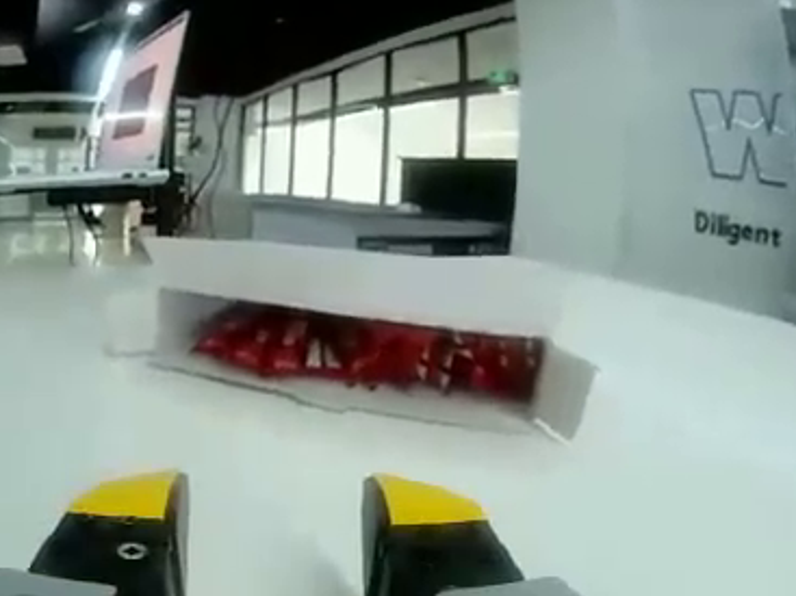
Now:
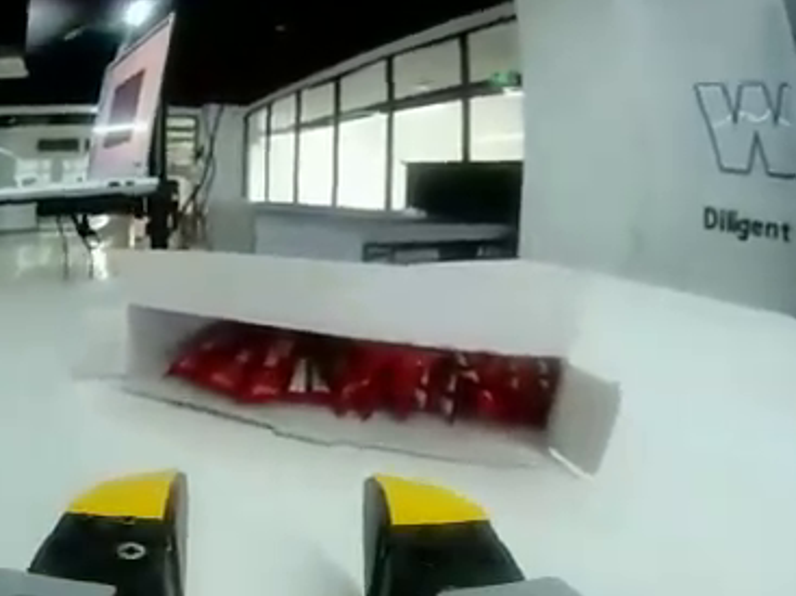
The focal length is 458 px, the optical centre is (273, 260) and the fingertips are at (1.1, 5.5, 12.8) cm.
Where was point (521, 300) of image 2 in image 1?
[516, 290]
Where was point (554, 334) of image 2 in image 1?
[538, 316]
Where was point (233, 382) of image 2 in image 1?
[255, 358]
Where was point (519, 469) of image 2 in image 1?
[507, 435]
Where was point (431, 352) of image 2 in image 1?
[430, 331]
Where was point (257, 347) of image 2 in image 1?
[274, 327]
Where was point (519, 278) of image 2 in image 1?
[512, 271]
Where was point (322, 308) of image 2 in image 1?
[333, 292]
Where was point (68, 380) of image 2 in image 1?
[97, 357]
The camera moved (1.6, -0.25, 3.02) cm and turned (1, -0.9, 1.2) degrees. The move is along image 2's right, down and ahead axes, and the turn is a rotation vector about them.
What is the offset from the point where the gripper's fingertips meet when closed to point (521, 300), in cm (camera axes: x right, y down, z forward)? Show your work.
Same point in image 1: (516, 290)
Lens distortion: too large to triangulate
Depth ≈ 17.9 cm
Right of the camera ≈ 10.9 cm
Down from the camera ≈ 1.7 cm
Offset = (right, down, depth) − fingertips = (10.9, 1.7, 17.9) − (1.1, 5.5, 12.8) = (9.8, -3.8, 5.1) cm
If I closed now, would that point be between the fingertips? no
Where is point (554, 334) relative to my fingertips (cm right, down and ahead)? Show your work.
Same point in image 1: (538, 316)
Lens distortion: too large to triangulate
Depth ≈ 17.8 cm
Right of the camera ≈ 12.8 cm
Down from the camera ≈ 3.4 cm
Offset = (right, down, depth) − fingertips = (12.8, 3.4, 17.8) − (1.1, 5.5, 12.8) = (11.7, -2.1, 5.0) cm
If I closed now, would that point be between the fingertips? no
